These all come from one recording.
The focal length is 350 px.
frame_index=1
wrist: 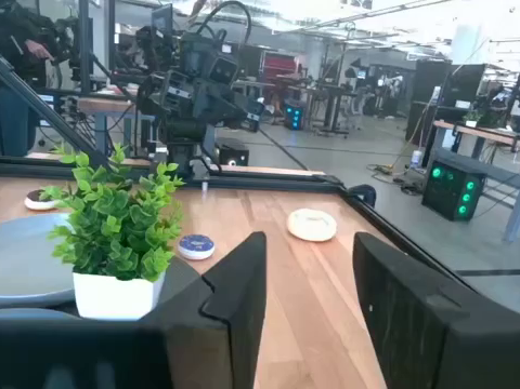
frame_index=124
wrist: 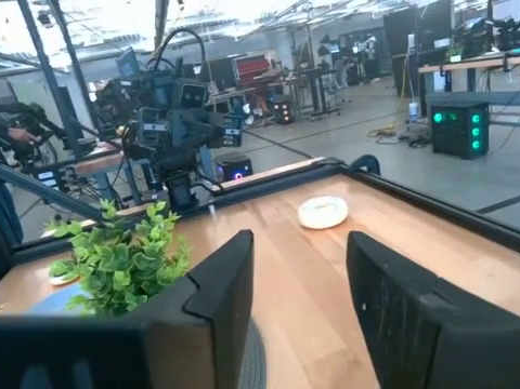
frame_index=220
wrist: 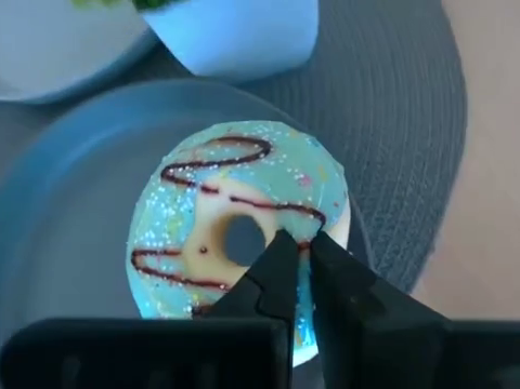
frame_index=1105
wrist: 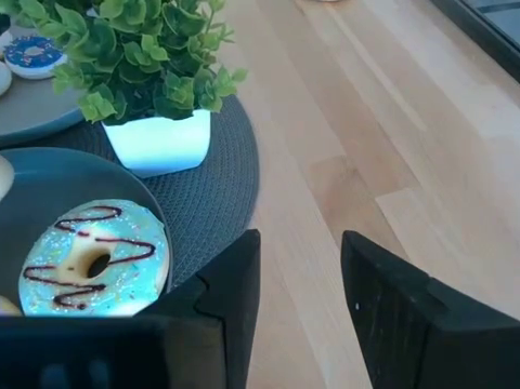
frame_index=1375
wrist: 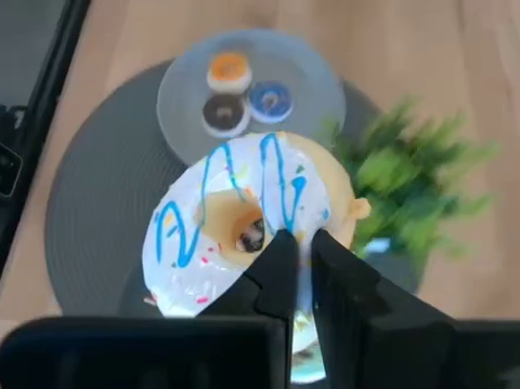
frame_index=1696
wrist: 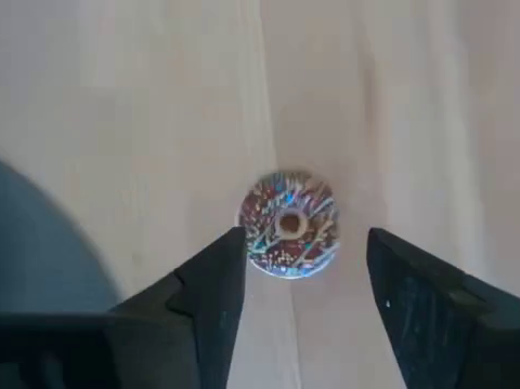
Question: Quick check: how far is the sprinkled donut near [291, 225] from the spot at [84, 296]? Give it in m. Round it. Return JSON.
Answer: {"value_m": 0.1}

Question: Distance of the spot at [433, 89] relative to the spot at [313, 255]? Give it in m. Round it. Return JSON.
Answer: {"value_m": 0.1}

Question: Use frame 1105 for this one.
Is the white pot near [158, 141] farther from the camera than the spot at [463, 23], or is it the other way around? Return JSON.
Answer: {"value": "spot at [463, 23]"}

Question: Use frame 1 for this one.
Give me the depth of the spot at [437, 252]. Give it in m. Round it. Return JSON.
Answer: {"value_m": 2.7}

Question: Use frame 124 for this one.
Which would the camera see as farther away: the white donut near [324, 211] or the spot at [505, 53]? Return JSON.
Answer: {"value": "spot at [505, 53]"}

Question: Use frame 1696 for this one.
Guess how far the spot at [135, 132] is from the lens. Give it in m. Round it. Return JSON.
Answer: {"value_m": 0.2}

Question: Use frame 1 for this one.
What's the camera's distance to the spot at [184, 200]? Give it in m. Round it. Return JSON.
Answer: {"value_m": 0.7}

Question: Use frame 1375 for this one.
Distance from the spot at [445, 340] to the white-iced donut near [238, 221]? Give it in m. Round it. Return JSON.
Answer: {"value_m": 0.1}

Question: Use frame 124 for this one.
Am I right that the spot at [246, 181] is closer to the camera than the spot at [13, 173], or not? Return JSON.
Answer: {"value": false}

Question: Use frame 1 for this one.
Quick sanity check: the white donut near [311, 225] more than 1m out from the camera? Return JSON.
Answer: {"value": false}

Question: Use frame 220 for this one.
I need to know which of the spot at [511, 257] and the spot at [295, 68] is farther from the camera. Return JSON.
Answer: {"value": "spot at [295, 68]"}

